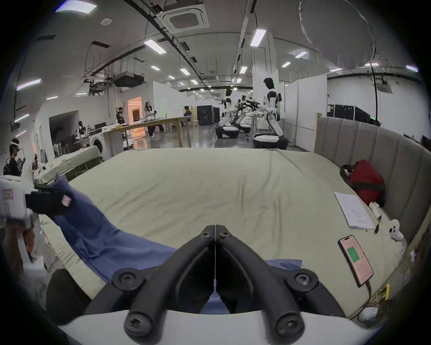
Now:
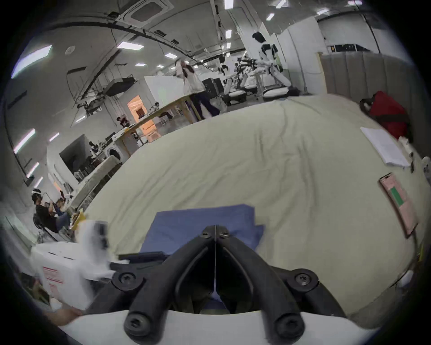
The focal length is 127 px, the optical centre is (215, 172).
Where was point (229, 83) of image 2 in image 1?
[226, 117]
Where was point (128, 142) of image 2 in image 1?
[116, 139]
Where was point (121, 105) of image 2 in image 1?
[122, 100]
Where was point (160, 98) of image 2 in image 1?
[159, 108]
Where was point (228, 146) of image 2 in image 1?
[213, 185]
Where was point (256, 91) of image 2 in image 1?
[249, 131]
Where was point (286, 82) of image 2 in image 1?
[279, 131]
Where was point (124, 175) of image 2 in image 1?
[104, 174]
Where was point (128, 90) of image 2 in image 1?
[134, 87]
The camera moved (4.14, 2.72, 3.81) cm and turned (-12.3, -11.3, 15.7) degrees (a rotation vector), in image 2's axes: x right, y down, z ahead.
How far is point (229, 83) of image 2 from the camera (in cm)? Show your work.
Same point in image 1: (226, 117)
Lens distortion: too large to triangulate
Estimated depth ≈ 302.0 cm
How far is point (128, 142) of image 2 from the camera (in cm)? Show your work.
Same point in image 1: (116, 139)
Lens distortion: too large to triangulate
Estimated depth ≈ 240.5 cm
